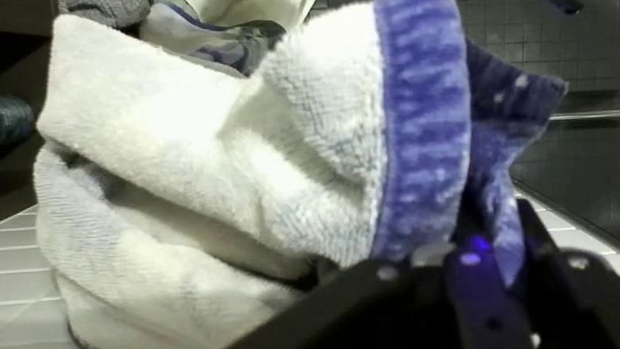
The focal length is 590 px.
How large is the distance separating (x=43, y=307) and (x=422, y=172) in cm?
38.3

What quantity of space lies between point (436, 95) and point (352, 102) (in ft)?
0.066

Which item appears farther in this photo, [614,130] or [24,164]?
[614,130]

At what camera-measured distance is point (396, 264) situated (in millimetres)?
121

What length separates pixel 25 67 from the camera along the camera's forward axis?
89.4 centimetres

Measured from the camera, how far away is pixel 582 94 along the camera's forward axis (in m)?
1.521

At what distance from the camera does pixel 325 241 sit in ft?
0.490

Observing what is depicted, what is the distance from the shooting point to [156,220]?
0.198m

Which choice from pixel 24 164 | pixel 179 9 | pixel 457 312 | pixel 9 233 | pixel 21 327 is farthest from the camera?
pixel 179 9

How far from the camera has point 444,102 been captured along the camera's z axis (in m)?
0.135

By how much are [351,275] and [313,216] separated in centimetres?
3.4

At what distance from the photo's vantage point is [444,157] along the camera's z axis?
13.6 cm

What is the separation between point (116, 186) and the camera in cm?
20.3

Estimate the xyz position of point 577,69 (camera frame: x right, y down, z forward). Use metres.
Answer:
(0.723, -0.287, 1.509)

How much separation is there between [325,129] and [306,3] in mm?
1401

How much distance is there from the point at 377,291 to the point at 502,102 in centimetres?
6.7

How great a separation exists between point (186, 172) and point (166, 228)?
3.1cm

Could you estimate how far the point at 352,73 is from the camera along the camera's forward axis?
139 millimetres

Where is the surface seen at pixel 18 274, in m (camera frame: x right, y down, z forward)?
(-0.239, 0.083, 0.525)

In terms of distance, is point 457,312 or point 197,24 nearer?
point 457,312

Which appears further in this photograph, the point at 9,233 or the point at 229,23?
the point at 229,23

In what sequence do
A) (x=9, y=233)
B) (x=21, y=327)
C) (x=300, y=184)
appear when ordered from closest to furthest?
(x=300, y=184)
(x=21, y=327)
(x=9, y=233)

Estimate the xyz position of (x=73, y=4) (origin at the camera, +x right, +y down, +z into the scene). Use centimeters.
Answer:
(-38.3, -27.9, 102.5)
